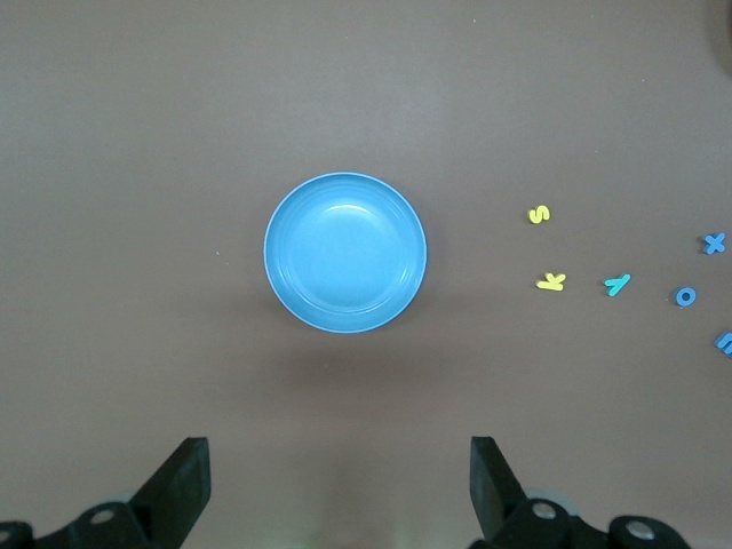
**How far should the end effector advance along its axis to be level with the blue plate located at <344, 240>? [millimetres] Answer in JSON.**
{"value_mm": 394}

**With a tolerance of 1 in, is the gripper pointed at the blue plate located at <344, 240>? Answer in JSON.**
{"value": false}

